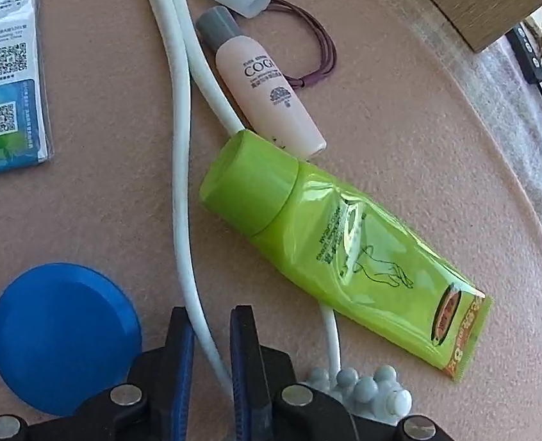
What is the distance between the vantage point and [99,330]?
109 millimetres

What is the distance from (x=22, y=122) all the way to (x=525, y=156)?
283 mm

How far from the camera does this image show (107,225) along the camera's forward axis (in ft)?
0.419

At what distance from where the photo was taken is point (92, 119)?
0.132 metres

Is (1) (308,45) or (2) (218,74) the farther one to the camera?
(1) (308,45)

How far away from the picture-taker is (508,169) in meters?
0.214

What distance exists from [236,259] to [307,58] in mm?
98

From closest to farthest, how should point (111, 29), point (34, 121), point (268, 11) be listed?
point (34, 121) < point (111, 29) < point (268, 11)

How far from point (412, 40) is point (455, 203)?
97 millimetres

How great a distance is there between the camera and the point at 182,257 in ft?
0.426

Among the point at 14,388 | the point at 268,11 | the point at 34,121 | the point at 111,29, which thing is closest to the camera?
the point at 14,388

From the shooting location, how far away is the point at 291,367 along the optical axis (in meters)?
0.095

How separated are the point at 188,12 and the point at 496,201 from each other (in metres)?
0.189

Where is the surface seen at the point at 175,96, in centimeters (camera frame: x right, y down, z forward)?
(-3.5, -4.7, 14.2)

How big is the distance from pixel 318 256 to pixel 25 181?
0.104 m

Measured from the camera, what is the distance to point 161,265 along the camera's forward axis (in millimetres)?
132

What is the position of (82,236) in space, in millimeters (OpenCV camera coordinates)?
(-64, 6, 124)

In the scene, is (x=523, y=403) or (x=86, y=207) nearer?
(x=86, y=207)

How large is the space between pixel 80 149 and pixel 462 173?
0.184 meters

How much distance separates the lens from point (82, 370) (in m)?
0.104

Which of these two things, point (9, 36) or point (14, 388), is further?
point (9, 36)

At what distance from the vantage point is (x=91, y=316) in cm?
10.9

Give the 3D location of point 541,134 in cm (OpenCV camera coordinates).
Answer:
(20.8, -6.2, 24.4)
